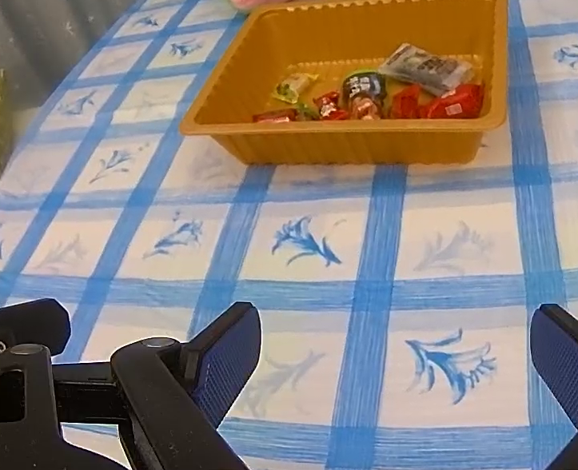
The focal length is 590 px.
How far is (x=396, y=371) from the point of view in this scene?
361mm

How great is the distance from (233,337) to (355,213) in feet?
1.179

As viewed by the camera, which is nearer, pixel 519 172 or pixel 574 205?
pixel 574 205

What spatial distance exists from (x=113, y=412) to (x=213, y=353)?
0.022 metres

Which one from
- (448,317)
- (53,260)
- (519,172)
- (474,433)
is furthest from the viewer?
(53,260)

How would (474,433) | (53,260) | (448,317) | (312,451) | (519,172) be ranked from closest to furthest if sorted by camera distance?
(474,433) → (312,451) → (448,317) → (519,172) → (53,260)

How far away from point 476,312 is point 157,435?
0.329 m

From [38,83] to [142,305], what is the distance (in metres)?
1.045

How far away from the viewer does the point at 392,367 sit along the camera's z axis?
36.3cm

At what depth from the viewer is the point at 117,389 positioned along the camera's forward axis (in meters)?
0.088

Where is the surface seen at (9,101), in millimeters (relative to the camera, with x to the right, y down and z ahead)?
(-601, -259, 1145)

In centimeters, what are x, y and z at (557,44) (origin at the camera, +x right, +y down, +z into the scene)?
(26.8, -19.1, 53.8)

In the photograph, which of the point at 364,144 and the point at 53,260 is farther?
the point at 53,260

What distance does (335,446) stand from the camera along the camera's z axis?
1.110ft

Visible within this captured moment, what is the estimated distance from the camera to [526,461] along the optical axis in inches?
11.57

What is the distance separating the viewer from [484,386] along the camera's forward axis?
33.4 centimetres

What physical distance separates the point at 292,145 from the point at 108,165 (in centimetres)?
22.8

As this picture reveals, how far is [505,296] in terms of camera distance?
0.372 metres

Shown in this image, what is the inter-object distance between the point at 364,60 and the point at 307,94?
2.89 inches

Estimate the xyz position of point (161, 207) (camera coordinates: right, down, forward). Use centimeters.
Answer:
(-11.7, -2.3, 53.8)

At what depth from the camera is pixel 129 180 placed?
22.86 inches

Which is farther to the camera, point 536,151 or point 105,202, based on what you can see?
point 105,202

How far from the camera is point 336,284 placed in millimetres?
422
